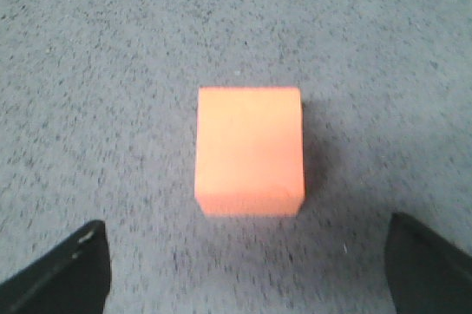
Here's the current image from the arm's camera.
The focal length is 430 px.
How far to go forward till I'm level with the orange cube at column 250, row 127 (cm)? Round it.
About 13 centimetres, forward only.
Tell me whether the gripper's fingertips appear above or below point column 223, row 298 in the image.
In the image, the gripper's fingertips are above point column 223, row 298.
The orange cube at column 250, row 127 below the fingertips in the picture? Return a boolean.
False.
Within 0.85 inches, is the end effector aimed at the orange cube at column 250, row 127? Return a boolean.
True
